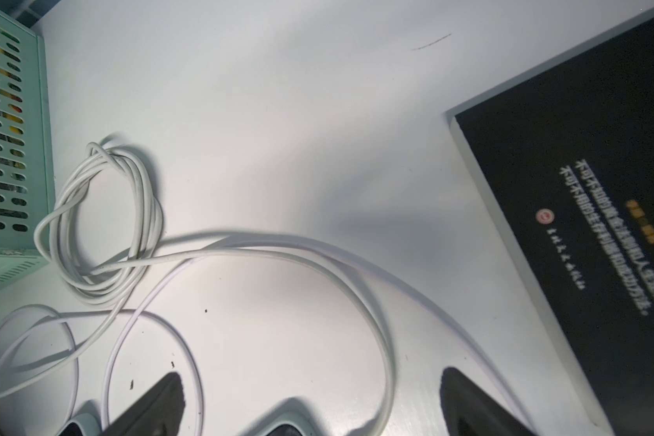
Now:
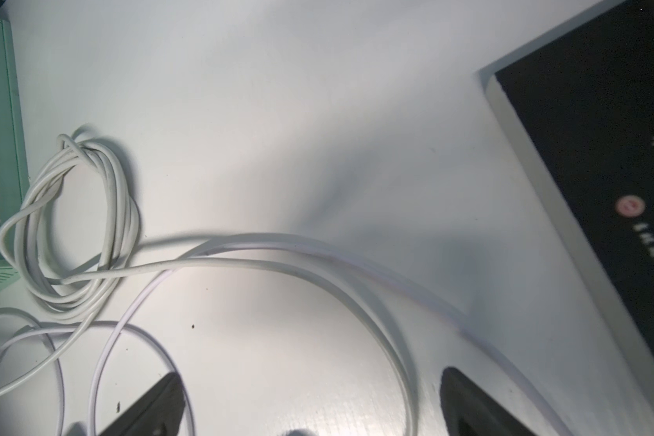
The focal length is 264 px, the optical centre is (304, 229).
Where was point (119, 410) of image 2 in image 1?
[133, 387]
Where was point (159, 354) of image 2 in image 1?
[172, 336]
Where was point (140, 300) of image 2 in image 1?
[158, 287]
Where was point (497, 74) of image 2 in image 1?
[456, 116]
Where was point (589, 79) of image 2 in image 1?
[520, 125]
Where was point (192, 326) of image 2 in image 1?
[205, 310]
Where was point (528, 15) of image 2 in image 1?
[481, 74]
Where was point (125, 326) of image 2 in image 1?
[142, 312]
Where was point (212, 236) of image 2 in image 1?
[226, 233]
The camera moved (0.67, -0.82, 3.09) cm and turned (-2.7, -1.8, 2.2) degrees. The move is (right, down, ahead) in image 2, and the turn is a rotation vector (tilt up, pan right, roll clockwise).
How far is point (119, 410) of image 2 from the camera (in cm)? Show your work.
Same point in image 1: (133, 387)
Lens distortion: small, but non-square pixels can throw off triangulation
Estimated depth ≈ 18.7 cm
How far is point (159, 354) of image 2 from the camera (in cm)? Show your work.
Same point in image 1: (172, 336)
Lens distortion: small, but non-square pixels can throw off triangulation
Estimated depth ≈ 17.6 cm
